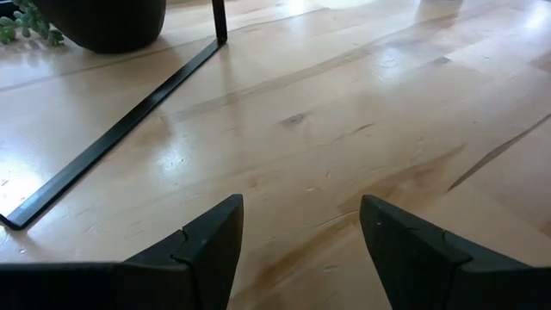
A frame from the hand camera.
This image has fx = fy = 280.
Can you see whether the point at [39, 63] or the point at [334, 284] is farther from the camera? point at [39, 63]
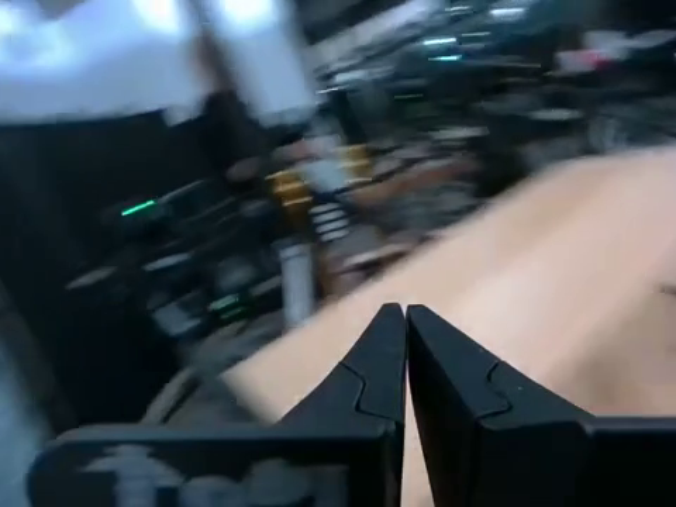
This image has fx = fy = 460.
Can you see whether the point at [644, 35] or the point at [617, 442] is farther from the camera? point at [644, 35]
